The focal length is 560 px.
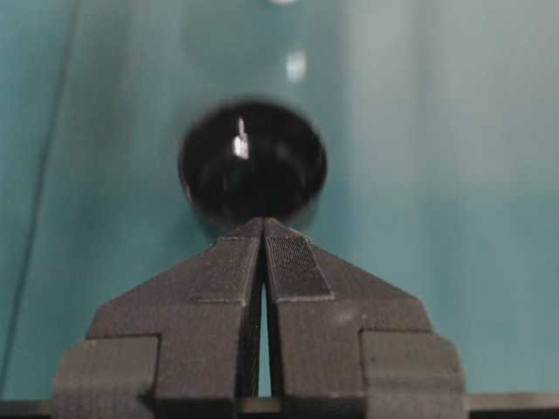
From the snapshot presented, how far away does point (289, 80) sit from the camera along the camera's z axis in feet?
1.149

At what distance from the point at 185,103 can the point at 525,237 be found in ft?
0.706

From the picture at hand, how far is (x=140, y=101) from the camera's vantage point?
1.129 ft

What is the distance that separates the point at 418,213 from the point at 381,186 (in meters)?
0.026

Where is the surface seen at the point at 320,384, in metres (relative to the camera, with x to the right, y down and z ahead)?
(0.008, 0.029, 0.089)

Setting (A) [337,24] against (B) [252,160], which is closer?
(B) [252,160]

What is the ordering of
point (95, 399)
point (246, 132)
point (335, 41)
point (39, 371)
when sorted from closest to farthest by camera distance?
point (95, 399), point (39, 371), point (246, 132), point (335, 41)

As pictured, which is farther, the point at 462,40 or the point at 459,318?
the point at 462,40

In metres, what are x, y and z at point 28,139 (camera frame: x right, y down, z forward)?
(-0.146, -0.040, 0.335)

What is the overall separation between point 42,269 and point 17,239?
0.079 feet

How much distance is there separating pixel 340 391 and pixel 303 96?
0.277 m

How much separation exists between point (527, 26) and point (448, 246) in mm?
168

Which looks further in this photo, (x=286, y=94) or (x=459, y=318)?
(x=286, y=94)

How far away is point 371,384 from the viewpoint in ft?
0.290

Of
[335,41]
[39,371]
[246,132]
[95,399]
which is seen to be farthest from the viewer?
[335,41]

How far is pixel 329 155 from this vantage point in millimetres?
332

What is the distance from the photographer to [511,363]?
0.947ft

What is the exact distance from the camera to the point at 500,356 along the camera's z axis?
0.290 metres

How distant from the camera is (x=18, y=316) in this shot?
11.68 inches

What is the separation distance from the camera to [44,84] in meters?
0.349

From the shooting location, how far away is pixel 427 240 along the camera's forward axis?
1.027 feet

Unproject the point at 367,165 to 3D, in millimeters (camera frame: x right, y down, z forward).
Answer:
(58, -24, 330)
